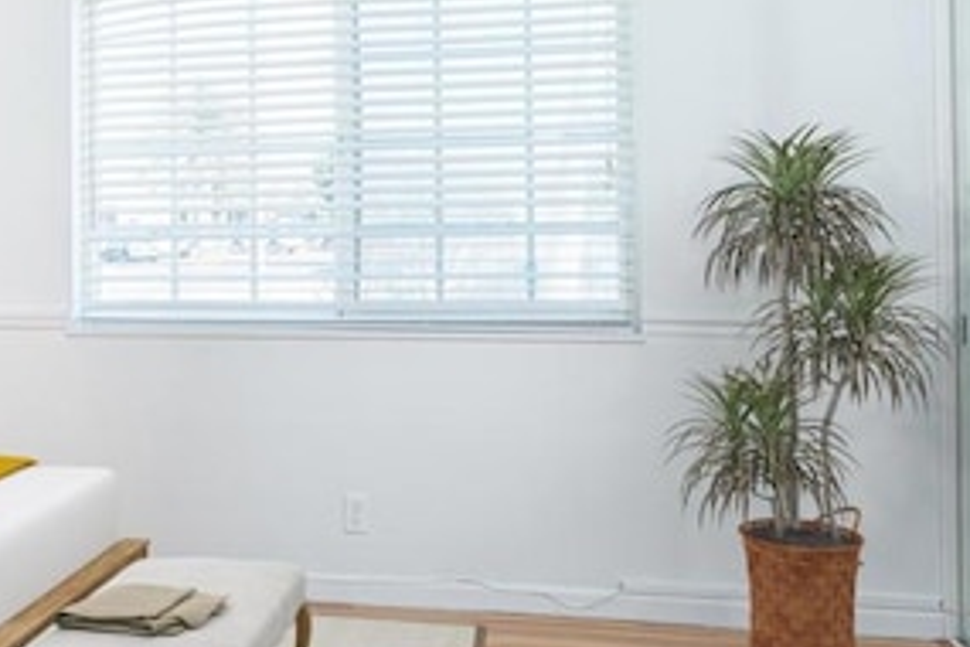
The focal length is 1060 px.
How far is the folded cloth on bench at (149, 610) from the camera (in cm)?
230.3
